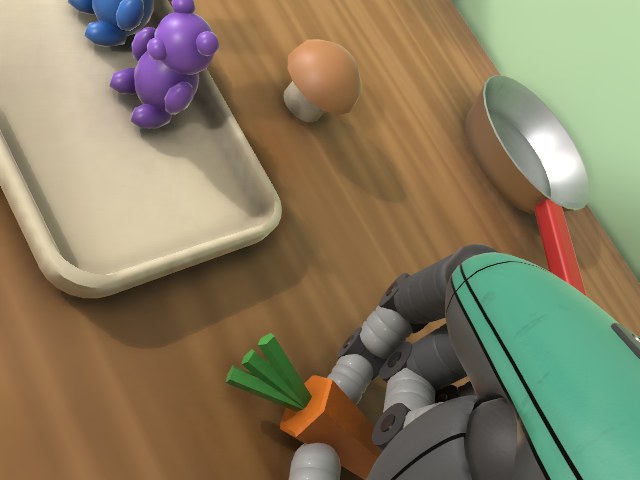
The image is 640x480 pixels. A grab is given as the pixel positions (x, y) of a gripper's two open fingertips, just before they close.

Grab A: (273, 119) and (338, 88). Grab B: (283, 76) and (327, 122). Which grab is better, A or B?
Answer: A

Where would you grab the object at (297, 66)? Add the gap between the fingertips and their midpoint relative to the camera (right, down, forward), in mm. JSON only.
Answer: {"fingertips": [[258, 56], [351, 142]], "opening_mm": 61, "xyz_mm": [-7, -68, 252]}

